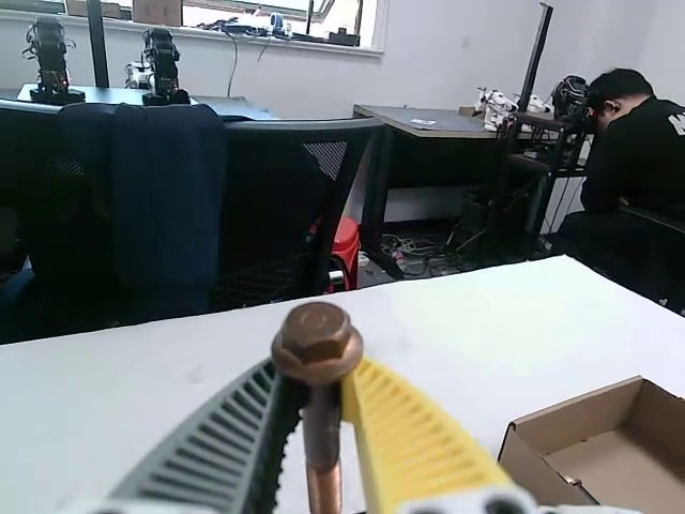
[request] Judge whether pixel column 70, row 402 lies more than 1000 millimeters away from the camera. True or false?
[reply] false
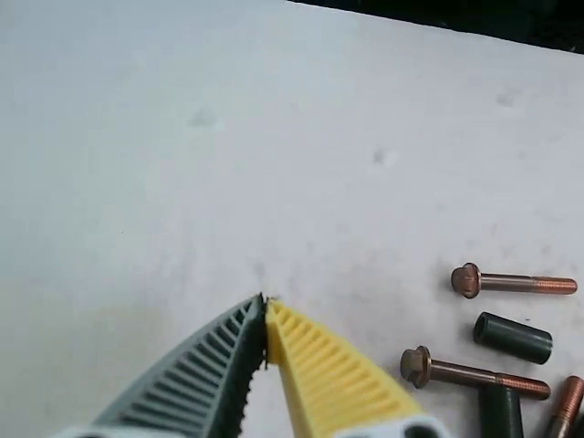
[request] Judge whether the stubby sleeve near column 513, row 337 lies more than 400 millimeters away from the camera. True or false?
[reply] false
